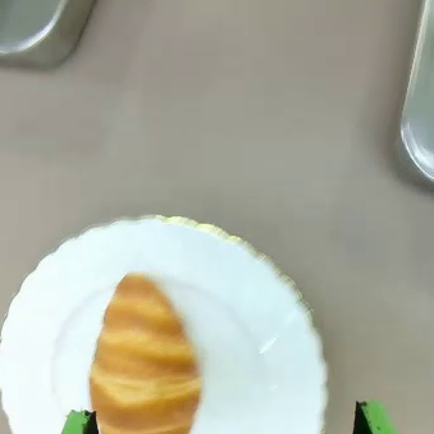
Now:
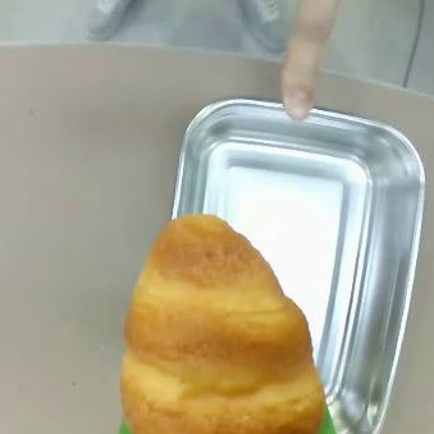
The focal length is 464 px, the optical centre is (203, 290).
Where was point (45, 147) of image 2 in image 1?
out of view
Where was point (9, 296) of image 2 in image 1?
[243, 40]
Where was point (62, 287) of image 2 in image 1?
[298, 43]
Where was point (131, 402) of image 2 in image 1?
moved
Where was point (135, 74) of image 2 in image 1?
out of view
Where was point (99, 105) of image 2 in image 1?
out of view
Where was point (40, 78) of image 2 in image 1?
out of view
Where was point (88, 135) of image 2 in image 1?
out of view
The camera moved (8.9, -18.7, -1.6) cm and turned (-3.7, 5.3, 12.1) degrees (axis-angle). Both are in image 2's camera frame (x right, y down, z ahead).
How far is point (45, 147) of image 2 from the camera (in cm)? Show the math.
Same point in image 1: out of view, so can't triangulate
Depth by eye ≈ 26.6 cm
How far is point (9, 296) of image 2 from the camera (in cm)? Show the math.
Same point in image 1: (243, 40)
Lens distortion: too large to triangulate
Depth by eye ≈ 28.2 cm
